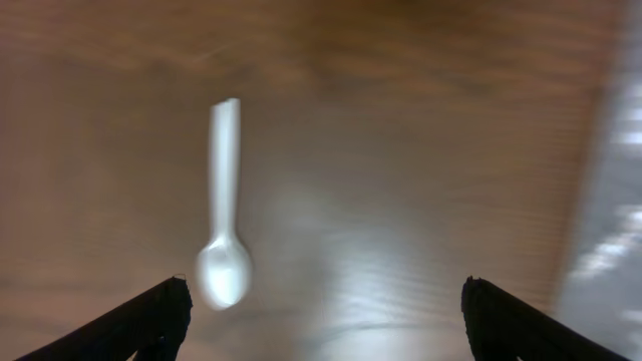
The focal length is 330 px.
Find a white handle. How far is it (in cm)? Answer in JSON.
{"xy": [224, 125], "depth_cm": 23.6}
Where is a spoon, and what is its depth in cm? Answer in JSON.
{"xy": [224, 267], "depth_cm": 25.8}
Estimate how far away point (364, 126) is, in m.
0.230
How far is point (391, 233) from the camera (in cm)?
24.6
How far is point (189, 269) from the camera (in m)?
0.268
